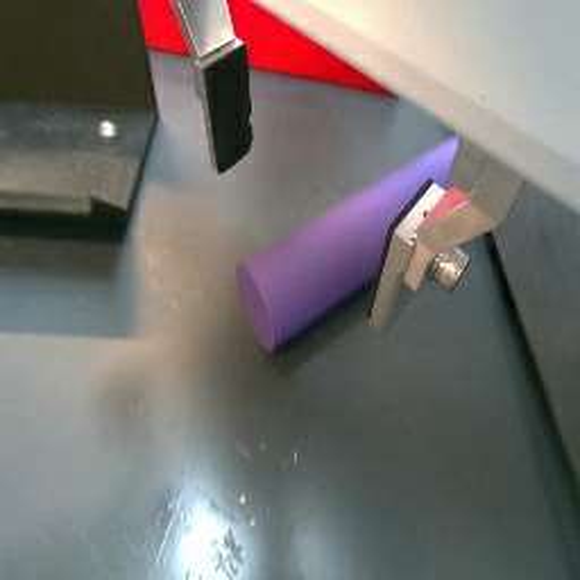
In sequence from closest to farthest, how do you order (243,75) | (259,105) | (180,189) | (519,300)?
(243,75)
(519,300)
(180,189)
(259,105)

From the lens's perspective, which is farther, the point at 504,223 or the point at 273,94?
the point at 273,94

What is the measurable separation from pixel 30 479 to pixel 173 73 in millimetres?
222

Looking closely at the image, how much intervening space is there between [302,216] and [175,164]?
0.084m

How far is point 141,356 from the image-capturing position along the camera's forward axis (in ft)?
0.527

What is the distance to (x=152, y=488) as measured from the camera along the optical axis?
0.446 ft

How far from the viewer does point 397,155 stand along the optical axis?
0.238 metres

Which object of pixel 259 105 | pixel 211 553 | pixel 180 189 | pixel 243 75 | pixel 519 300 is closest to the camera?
pixel 211 553

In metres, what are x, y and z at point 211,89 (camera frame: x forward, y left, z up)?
(0.149, 0.030, 0.064)

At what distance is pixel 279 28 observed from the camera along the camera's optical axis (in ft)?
0.839

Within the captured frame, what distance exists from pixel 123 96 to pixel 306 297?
16.8cm

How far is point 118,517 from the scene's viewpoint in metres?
0.131

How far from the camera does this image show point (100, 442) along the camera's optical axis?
142mm

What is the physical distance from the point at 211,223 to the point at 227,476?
0.105 metres

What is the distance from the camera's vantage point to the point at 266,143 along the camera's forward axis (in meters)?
0.235

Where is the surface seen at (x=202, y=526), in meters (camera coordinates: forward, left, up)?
(0.131, 0.030, -0.066)

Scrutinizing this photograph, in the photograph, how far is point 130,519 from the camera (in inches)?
5.14

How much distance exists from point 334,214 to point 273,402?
70 mm

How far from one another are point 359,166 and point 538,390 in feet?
0.446

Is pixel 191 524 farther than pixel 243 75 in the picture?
No

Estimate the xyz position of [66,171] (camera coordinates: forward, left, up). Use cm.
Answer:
(20.2, 12.5, 5.2)

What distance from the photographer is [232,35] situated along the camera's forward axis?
5.83 inches

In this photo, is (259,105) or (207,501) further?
(259,105)
